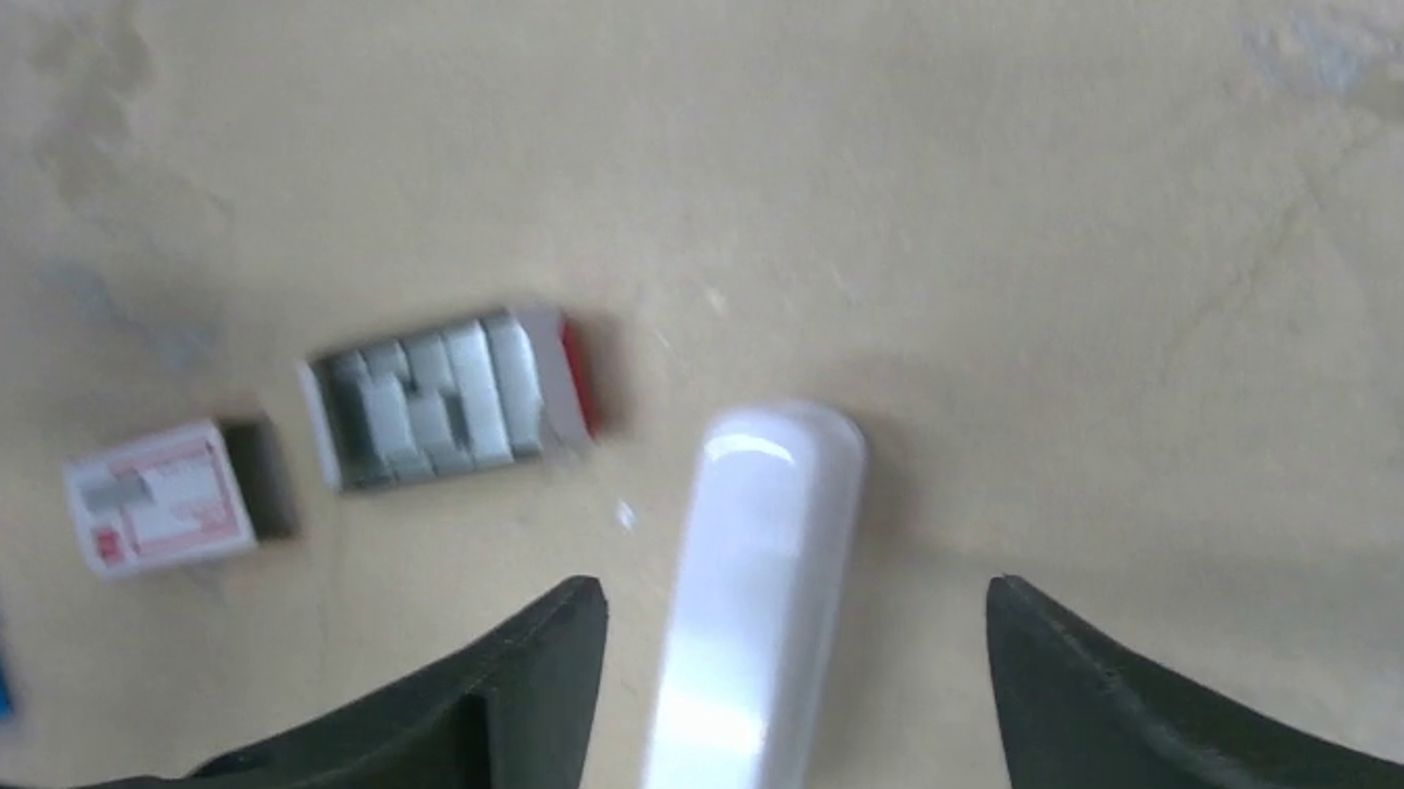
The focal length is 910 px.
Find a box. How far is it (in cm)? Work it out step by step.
Position in the image: (173, 497)
Edge pixels: (162, 433), (188, 563)
Span in pixels = √((188 − 162)² + (563 − 433)²) = 133 px
Real span ≈ 3.8 cm
Distance from the camera = focal length × real span ÷ span in pixels = 910 × 3.8 ÷ 133 = 26.0 cm
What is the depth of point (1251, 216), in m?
0.183
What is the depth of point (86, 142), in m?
0.270
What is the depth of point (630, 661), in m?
0.240
